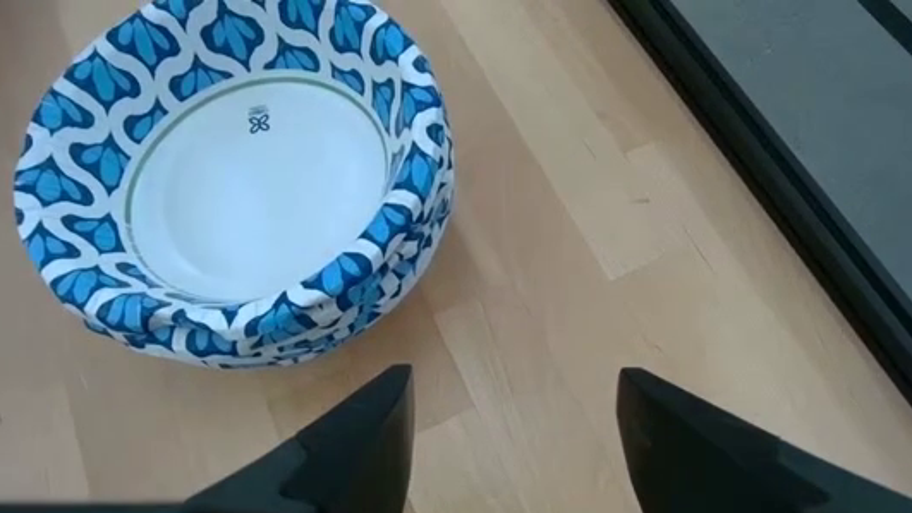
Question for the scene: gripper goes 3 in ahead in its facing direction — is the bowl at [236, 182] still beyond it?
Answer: yes
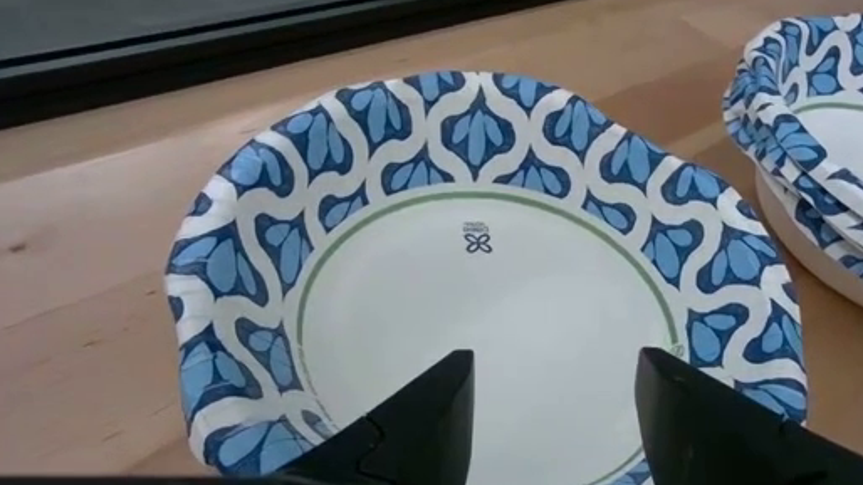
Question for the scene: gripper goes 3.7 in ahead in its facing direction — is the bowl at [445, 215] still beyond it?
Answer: yes
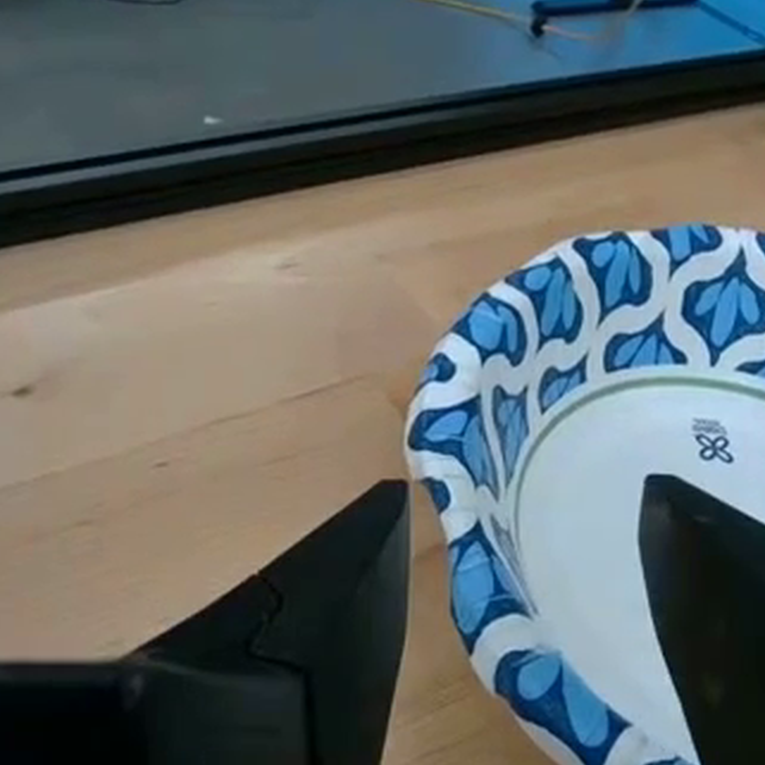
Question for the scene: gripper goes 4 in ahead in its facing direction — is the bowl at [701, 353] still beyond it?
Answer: yes
